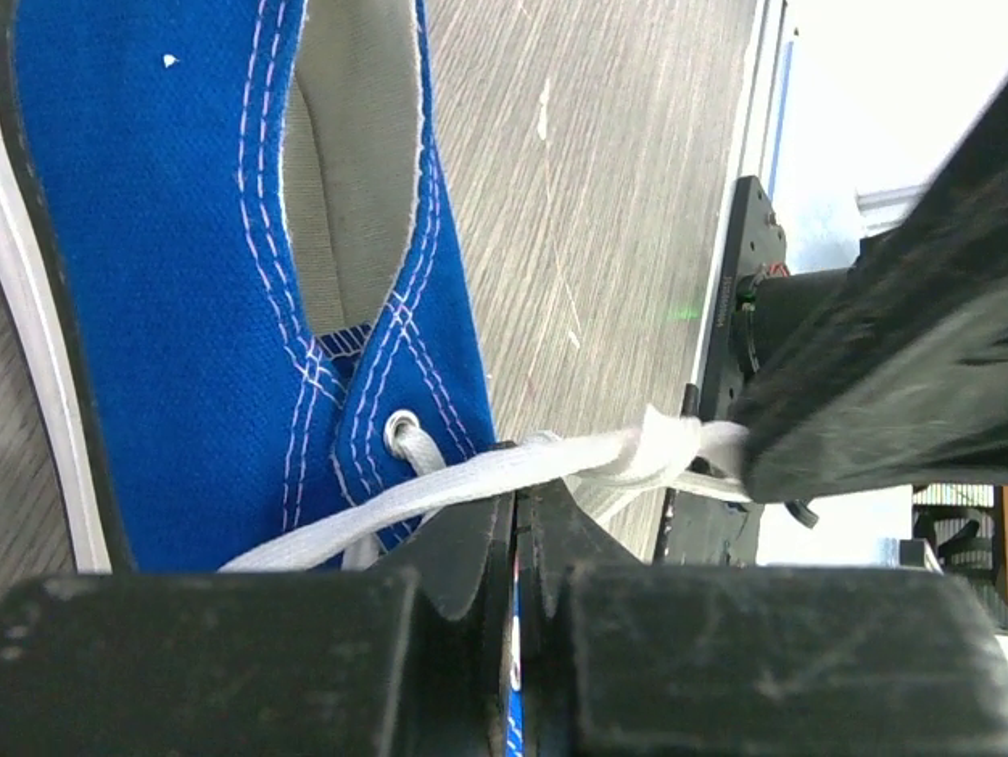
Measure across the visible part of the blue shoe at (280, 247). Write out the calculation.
Actual span ≈ 7.7 cm
Opposite edges: (5, 292), (452, 219)
Span in pixels = √((452 - 5)² + (292 - 219)²) = 453 px
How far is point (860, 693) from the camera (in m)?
0.030
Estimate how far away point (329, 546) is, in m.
0.103
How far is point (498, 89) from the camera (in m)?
0.249
